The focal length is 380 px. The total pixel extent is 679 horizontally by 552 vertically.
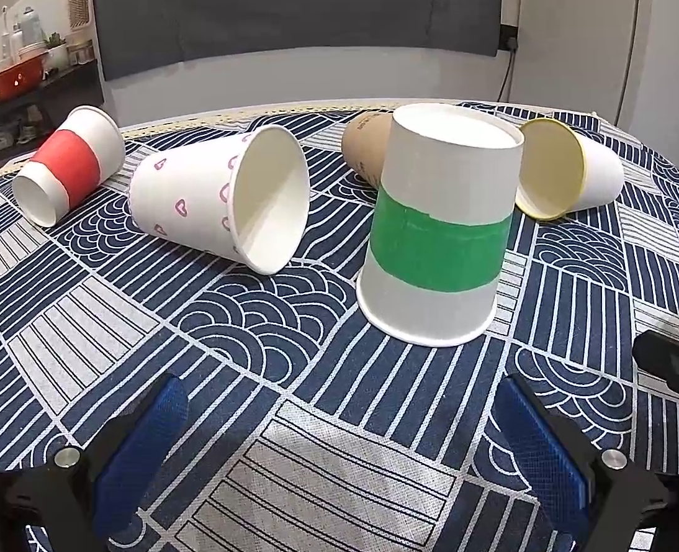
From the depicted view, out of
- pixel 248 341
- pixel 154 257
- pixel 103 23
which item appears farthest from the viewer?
pixel 103 23

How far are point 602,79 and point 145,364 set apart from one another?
103.4 cm

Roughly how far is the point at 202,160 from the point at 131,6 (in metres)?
0.950

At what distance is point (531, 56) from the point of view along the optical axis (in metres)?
0.904

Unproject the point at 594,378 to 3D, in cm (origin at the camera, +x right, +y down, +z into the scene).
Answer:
(12.2, 4.9, 14.8)

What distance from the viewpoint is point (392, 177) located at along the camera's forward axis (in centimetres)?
13.9

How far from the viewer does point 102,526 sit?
2.10 inches

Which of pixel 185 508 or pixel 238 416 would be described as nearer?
pixel 185 508

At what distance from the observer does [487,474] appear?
11.9cm

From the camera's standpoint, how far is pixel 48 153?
0.711 ft

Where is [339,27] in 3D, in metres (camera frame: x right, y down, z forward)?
(0.001, -0.658, 0.857)

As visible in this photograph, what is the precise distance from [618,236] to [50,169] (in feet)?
1.432

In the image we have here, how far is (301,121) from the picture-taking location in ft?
1.240

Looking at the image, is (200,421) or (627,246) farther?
(627,246)

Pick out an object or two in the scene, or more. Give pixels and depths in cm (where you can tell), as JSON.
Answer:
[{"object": "white fridge", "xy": [620, 22], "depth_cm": 54.7}, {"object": "red-band cup", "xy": [71, 164]}, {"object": "green band", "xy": [443, 226]}, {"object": "heart-print cup", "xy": [223, 199], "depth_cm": 15.7}]

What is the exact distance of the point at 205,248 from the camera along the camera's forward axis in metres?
0.185

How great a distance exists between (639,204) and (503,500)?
33.0cm

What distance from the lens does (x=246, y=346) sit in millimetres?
164
